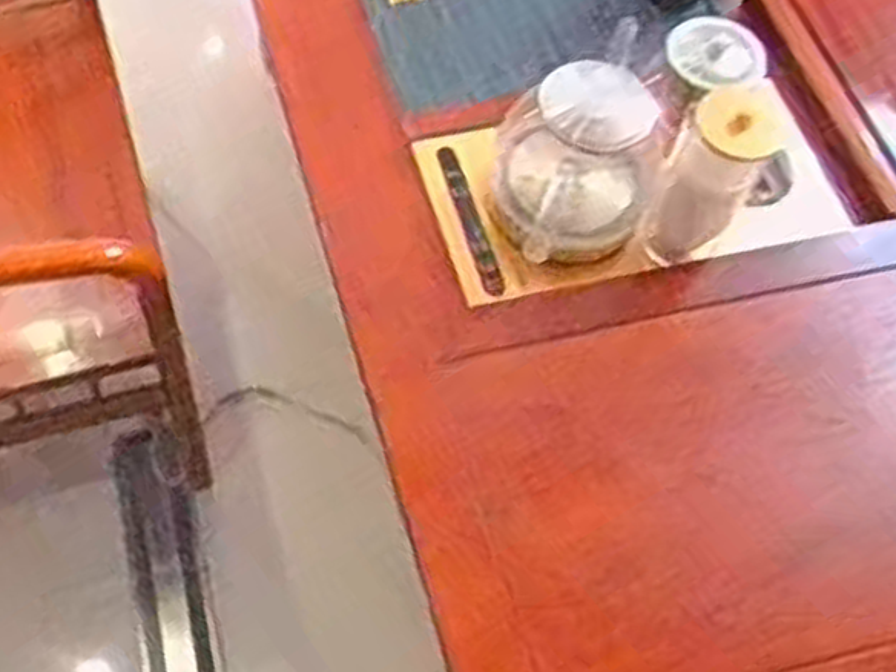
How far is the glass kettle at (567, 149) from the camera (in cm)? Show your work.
Endpoints: (579, 59), (577, 264)
True size ≈ 18.5 cm
Size in pixels = √((579 - 577)² + (264 - 59)²) = 205 px
Focal length ≈ 1150 px
Depth = focal length × true size / size in pixels = 1150 × 18.5 / 205 = 103.8 cm
